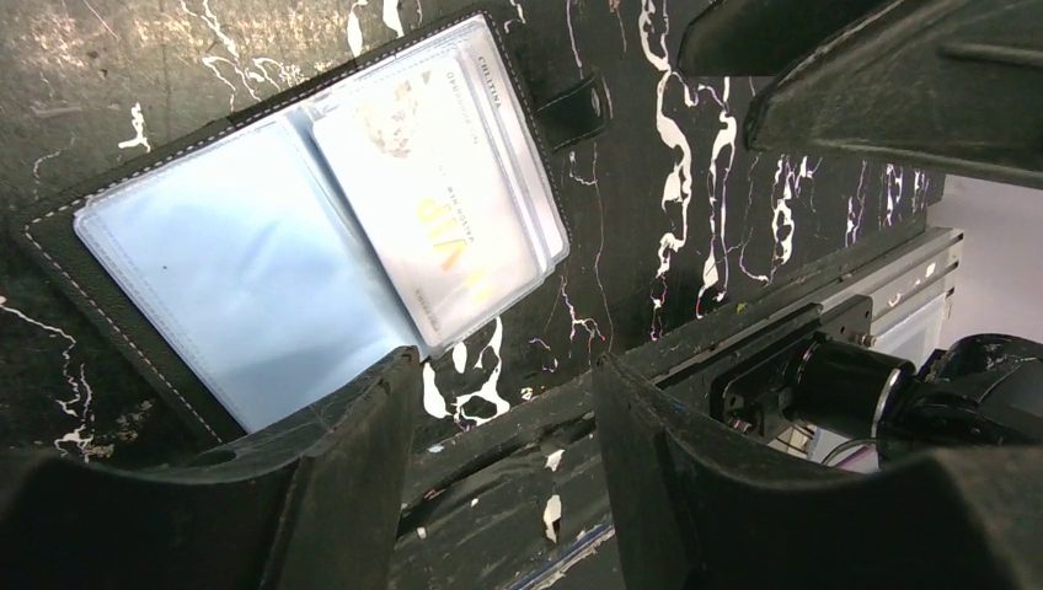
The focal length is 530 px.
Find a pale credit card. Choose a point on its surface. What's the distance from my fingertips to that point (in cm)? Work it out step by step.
Where the fingertips would meet: at (503, 363), depth ≈ 14.9 cm
Pale credit card: at (400, 135), depth ≈ 17.0 cm
Ahead = object depth − fingertip depth = 17.0 − 14.9 = 2.1 cm
Right of the fingertips ≈ -3.3 cm
Down from the fingertips ≈ -7.0 cm
Total distance = √(ahead² + right² + down²) = √(2.1² + (-3.3)² + (-7.0)²) = 8.0 cm
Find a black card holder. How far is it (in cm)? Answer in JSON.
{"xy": [44, 236], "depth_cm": 12.7}
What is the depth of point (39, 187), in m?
0.132
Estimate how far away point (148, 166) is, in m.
0.143
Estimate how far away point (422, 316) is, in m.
0.189
